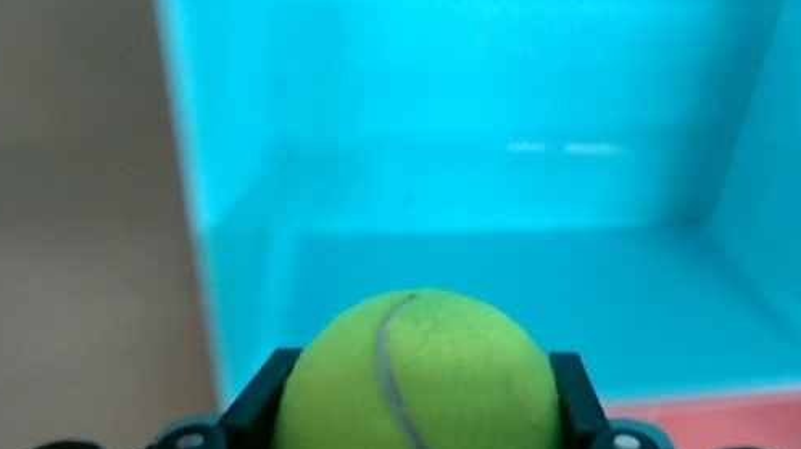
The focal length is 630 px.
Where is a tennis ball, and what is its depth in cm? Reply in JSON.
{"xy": [419, 424], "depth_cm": 12.2}
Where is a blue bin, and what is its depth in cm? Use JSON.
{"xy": [601, 49], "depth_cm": 27.5}
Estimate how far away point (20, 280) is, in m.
0.28
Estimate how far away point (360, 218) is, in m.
0.29
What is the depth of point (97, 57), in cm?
23.8
